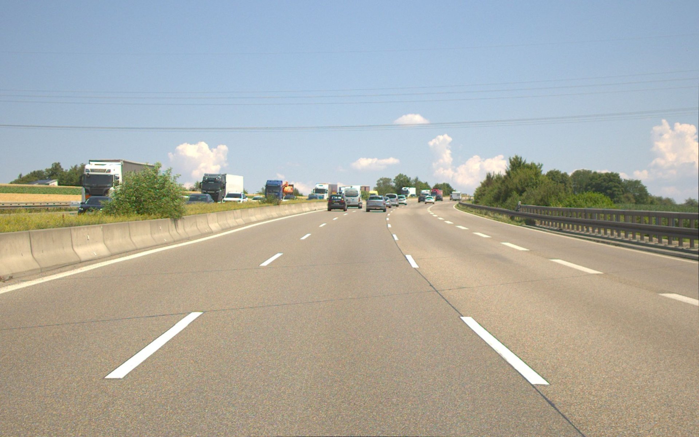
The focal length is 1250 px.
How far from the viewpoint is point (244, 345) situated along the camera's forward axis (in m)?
13.0

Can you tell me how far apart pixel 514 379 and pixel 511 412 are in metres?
1.74

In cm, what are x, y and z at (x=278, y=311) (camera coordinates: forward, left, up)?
(1701, 93, -131)

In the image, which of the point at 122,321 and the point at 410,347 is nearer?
the point at 410,347

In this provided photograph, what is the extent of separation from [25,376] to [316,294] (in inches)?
380

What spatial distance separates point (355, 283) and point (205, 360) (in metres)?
11.0

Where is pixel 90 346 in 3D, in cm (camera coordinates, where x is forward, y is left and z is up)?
(1279, 263, -135)

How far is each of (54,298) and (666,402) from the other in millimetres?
11355

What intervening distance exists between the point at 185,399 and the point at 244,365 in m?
1.98

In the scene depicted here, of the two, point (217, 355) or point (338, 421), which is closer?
point (338, 421)

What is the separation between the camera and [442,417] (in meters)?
8.83

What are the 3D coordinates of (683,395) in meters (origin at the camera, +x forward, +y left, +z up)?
(9.99, -2.69, -1.44)

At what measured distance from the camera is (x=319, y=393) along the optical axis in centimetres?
989

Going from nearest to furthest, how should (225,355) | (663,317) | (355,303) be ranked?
(225,355) → (663,317) → (355,303)

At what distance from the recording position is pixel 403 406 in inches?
363

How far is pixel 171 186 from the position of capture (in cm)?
4375

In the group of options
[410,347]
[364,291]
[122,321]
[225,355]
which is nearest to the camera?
[225,355]

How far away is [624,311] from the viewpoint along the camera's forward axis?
17.5 meters

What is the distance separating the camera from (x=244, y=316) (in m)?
16.2

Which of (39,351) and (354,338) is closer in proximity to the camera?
(39,351)

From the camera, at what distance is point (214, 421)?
28.0 ft

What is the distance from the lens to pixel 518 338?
45.7ft

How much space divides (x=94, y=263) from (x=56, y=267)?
2303mm
